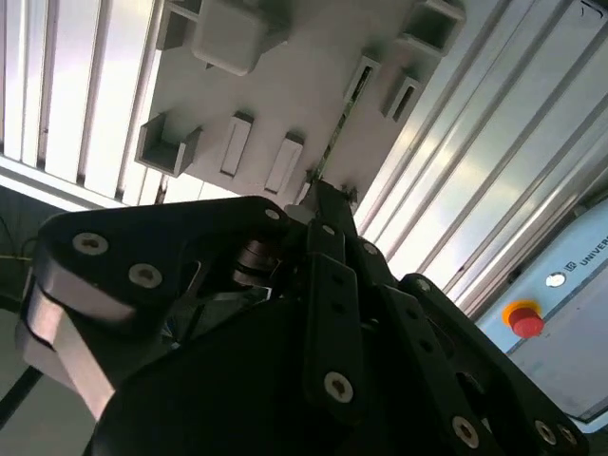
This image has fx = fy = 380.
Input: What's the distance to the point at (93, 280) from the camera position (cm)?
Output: From where the picture was taken, the point at (93, 280) is about 6.9 centimeters away.
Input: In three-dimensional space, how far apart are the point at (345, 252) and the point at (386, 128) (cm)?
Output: The point at (386, 128) lies at a distance from the point at (345, 252) of about 21.8 centimeters.
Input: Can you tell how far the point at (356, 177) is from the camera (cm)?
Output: The camera sees the point at (356, 177) at a depth of 34.5 centimeters.
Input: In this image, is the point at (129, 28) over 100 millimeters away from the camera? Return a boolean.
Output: True
